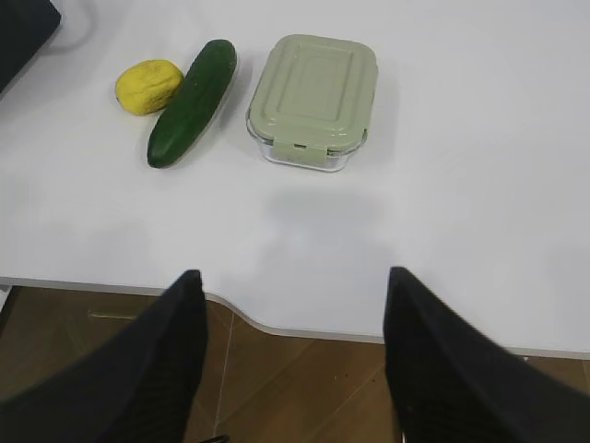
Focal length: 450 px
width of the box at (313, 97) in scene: 10.5 cm
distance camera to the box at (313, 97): 39.5 cm
